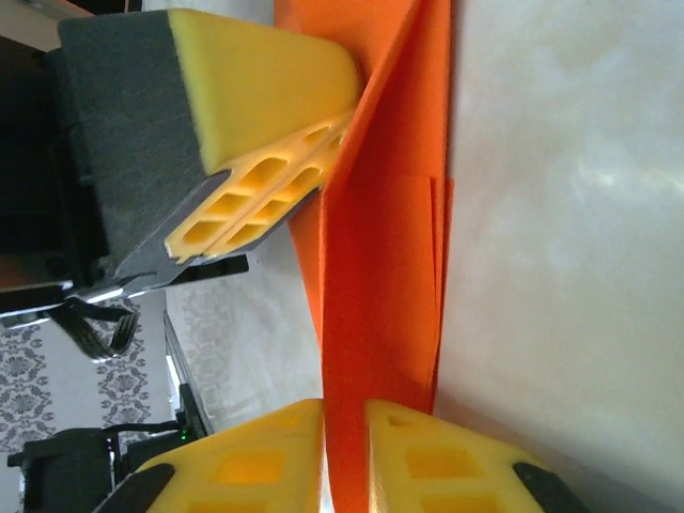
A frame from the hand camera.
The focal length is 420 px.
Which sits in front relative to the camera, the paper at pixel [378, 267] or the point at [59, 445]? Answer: the paper at pixel [378, 267]
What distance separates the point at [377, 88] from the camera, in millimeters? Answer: 87 mm
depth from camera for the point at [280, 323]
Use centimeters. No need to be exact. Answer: 18 cm
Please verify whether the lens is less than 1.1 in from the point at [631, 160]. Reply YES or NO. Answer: NO
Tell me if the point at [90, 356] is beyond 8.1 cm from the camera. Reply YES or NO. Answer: YES
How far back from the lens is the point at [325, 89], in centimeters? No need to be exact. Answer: 9 cm
